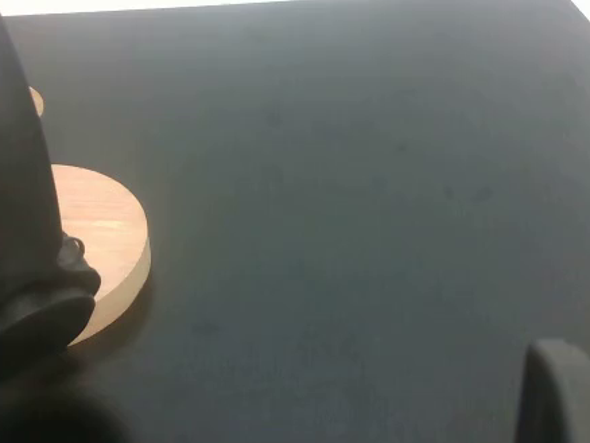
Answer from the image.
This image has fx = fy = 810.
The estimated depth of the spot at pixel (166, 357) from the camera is 362 mm.
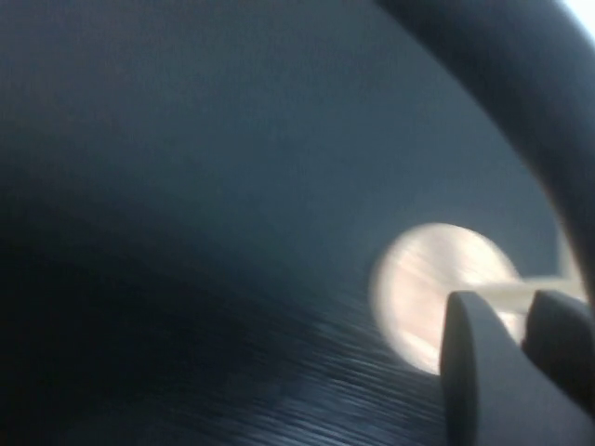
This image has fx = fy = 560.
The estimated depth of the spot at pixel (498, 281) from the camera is 464 mm.
